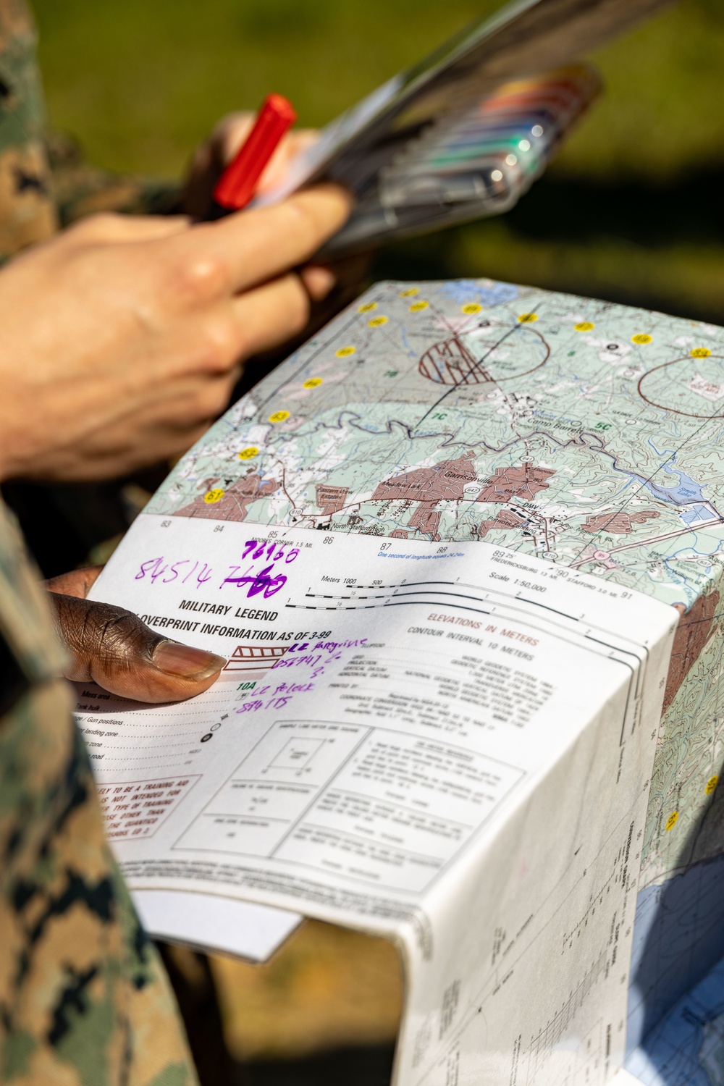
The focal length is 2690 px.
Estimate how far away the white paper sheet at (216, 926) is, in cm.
79.1
